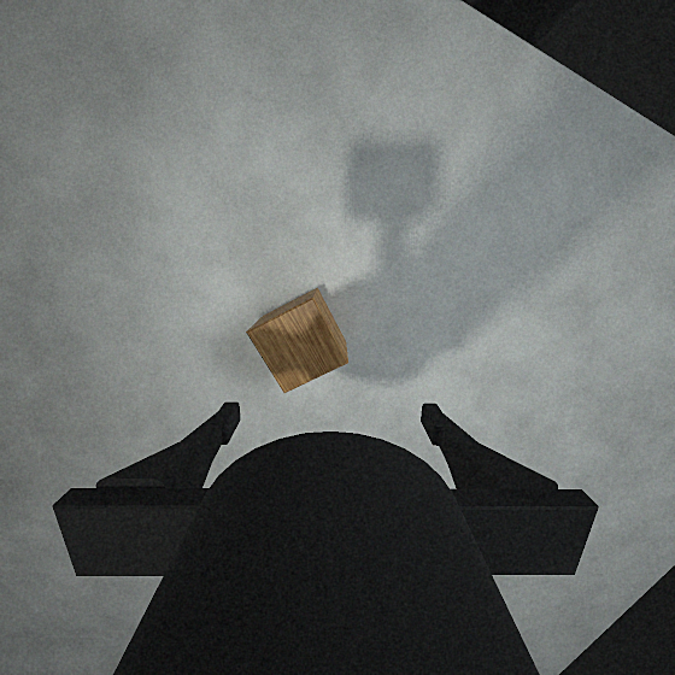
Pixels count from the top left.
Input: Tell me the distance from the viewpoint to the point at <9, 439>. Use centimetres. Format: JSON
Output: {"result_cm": 26.5}
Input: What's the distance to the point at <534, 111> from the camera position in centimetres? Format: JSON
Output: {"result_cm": 19.6}
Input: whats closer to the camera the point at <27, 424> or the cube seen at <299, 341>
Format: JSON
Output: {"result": "cube seen at <299, 341>"}
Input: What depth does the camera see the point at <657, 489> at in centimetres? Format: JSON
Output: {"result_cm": 28.7}
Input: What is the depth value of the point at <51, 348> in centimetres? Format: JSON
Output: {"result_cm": 24.1}
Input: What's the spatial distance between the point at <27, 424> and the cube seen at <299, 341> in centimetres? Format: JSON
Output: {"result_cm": 26.8}
